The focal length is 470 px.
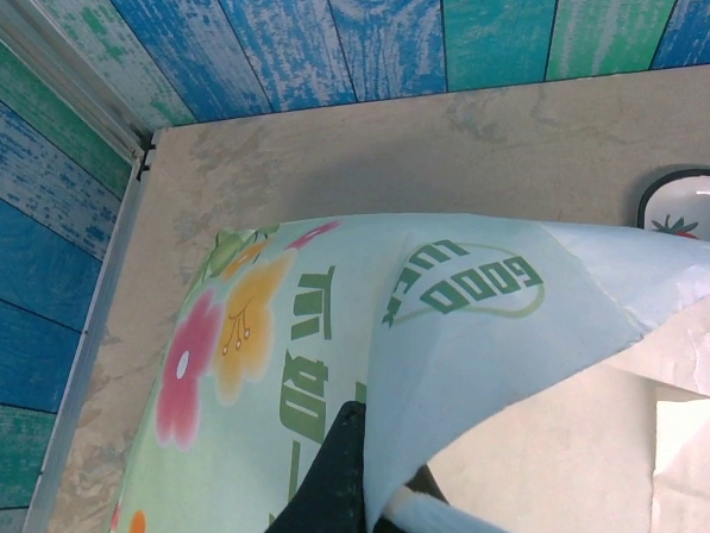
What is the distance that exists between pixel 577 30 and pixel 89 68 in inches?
18.53

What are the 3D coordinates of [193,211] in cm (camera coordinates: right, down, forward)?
(-16.0, -5.5, 46.4)

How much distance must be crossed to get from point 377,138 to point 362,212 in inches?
3.25

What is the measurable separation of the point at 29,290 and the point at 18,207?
7.6 centimetres

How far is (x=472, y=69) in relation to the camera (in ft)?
1.468

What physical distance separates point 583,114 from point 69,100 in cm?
49.8

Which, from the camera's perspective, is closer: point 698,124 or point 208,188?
point 698,124

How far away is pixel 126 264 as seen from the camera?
45.4 centimetres

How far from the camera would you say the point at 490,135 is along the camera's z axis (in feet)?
1.379

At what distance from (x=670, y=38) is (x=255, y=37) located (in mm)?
375

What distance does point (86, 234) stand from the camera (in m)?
0.496

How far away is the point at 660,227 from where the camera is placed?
0.341 m

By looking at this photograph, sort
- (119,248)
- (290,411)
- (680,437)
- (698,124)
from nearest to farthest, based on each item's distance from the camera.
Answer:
1. (290,411)
2. (680,437)
3. (698,124)
4. (119,248)

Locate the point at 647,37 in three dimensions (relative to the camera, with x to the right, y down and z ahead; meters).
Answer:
(0.260, -0.203, 0.401)

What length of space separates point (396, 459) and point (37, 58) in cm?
52.1

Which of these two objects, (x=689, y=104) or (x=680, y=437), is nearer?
(x=680, y=437)

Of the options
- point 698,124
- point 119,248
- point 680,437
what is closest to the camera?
point 680,437

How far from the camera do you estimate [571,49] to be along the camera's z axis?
418mm

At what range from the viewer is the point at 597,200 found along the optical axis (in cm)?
37.1

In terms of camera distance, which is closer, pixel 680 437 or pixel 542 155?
pixel 680 437

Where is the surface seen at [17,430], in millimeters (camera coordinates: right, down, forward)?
(-296, 143, 411)

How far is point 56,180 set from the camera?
462mm

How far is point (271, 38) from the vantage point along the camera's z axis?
17.09 inches
